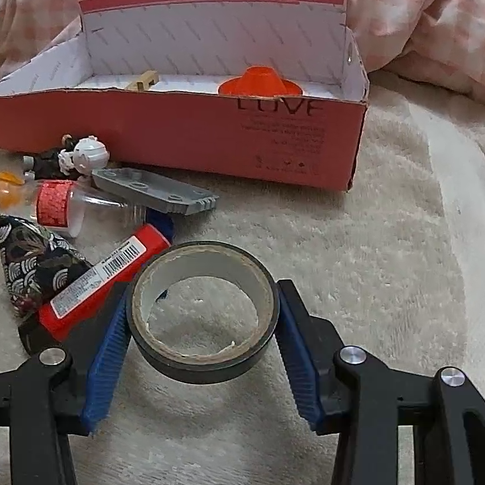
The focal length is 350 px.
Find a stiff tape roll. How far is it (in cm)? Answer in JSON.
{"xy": [180, 262], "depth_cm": 12.1}
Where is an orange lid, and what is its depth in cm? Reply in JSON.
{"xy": [259, 79], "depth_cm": 25.9}
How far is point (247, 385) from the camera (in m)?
0.12
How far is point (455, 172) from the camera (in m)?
0.20
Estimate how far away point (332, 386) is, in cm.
6.8
